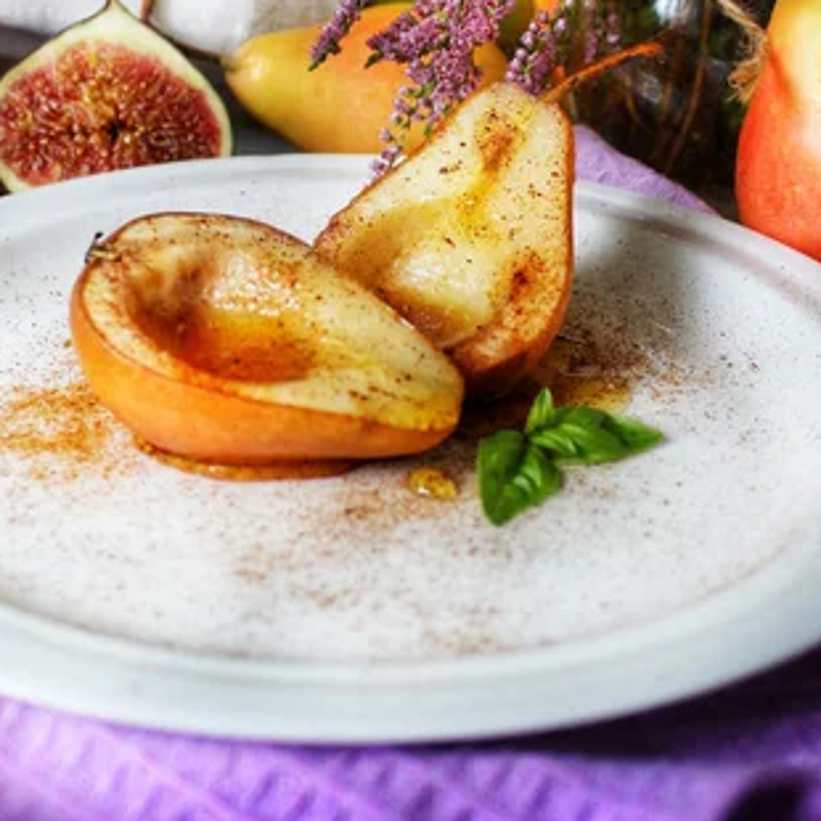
| depth of the mint leaf @ (549,448) | 51 centimetres |
